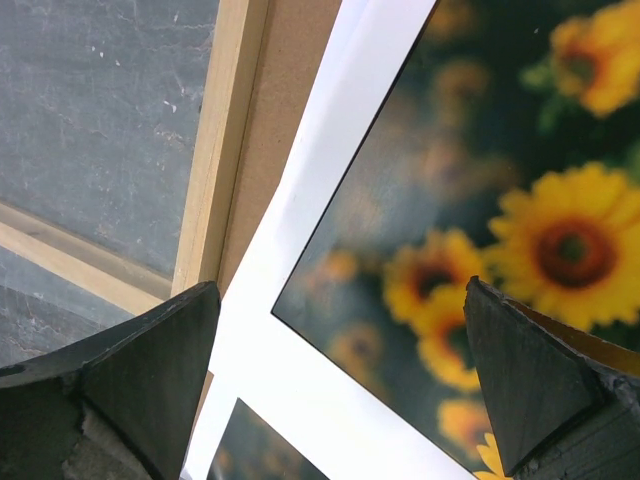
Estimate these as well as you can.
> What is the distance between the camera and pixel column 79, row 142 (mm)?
~257 mm
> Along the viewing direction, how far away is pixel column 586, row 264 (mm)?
~141 mm
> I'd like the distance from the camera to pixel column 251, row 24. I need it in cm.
~18 cm
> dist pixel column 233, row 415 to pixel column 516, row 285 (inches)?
~6 in
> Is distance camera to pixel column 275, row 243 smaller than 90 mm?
nope
